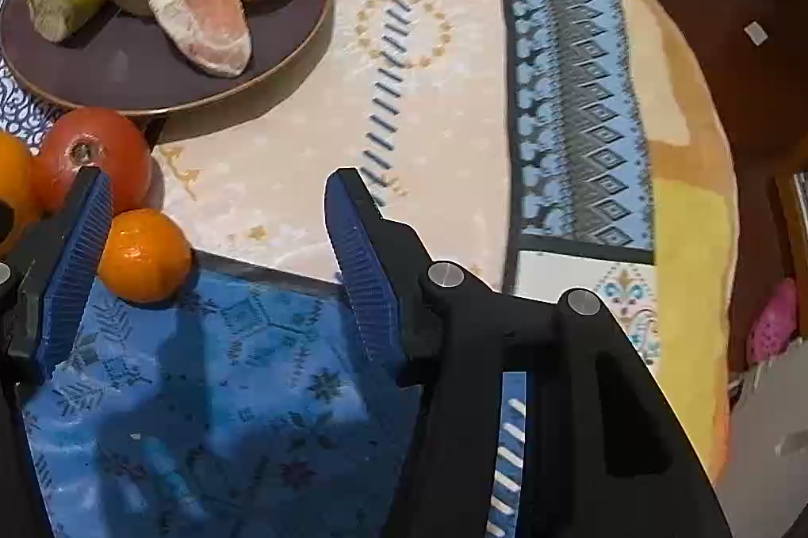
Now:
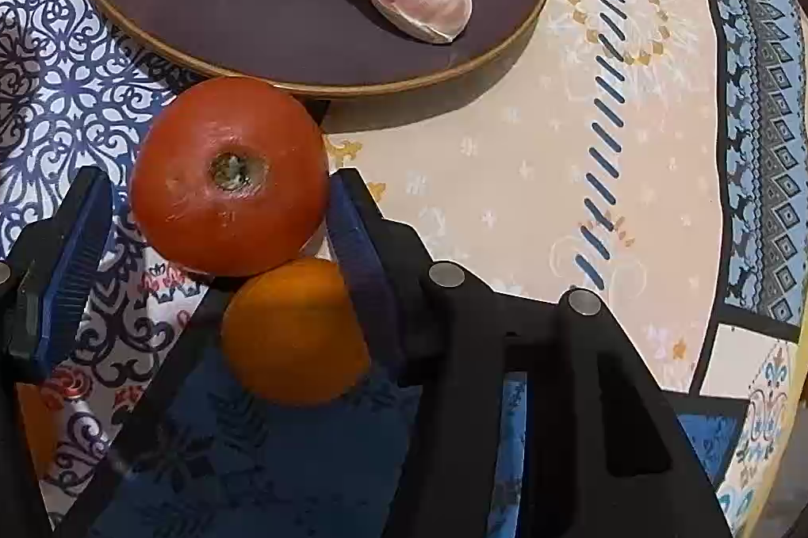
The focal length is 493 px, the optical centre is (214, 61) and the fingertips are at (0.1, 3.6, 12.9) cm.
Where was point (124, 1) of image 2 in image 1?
[36, 77]
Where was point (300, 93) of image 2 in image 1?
[135, 116]
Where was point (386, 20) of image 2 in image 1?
[196, 67]
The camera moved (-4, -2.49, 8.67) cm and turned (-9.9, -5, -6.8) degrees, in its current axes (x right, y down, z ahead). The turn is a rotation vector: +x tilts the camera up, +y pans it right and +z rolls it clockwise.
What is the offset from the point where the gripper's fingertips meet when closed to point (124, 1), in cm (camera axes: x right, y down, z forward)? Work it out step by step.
Match in image 1: (36, 77)
Lens distortion: too large to triangulate
Depth ≈ 15.9 cm
Right of the camera = (x - centre x) * depth / focal length = (124 - 214) * 15.9 / 493 = -2.9 cm
Down from the camera = (y - centre y) * depth / focal length = (1 - 61) * 15.9 / 493 = -1.9 cm
Offset = (right, down, depth) - fingertips = (-2.9, -1.9, 15.9) - (0.1, 3.6, 12.9) = (-3.0, -5.5, 3.0) cm
Between the fingers? no
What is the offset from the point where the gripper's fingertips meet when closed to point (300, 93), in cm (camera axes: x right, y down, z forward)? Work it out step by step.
Match in image 1: (135, 116)
Lens distortion: small
Corrected for the turn = (135, 116) rotated by (9.9, 5, 6.8) degrees = (178, 23)
Parallax in x = 178 - 300 = -122 px
Pixels from centre = 178 - 214 = -36 px
Depth = (focal length * move right - pixels from centre * move ahead) / parallax = (493 * (-4) - (-36) * 8.67) / (-122) = (-1972 - (-312.12)) / (-122) = -1659.88 / (-122) = 13.6 cm
Right of the camera = (x - centre x) * depth / focal length = (300 - 214) * 13.6 / 493 = 2.4 cm
Down from the camera = (y - centre y) * depth / focal length = (93 - 61) * 13.6 / 493 = 0.9 cm
Offset = (right, down, depth) - fingertips = (2.4, 0.9, 13.6) - (0.1, 3.6, 12.9) = (2.3, -2.7, 0.7) cm
Between the fingers? no
